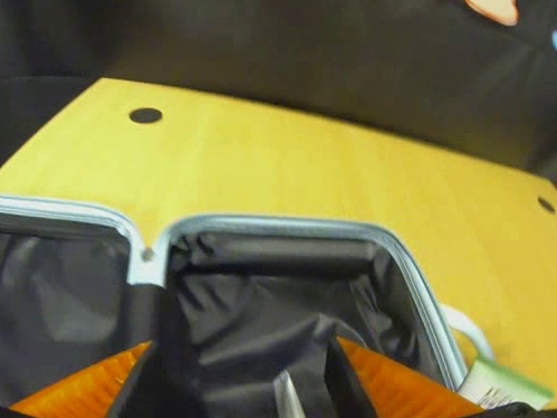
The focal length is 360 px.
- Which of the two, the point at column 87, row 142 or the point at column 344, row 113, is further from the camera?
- the point at column 344, row 113
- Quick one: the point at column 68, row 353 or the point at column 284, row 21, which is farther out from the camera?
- the point at column 284, row 21
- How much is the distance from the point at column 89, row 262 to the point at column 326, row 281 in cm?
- about 21.2 cm
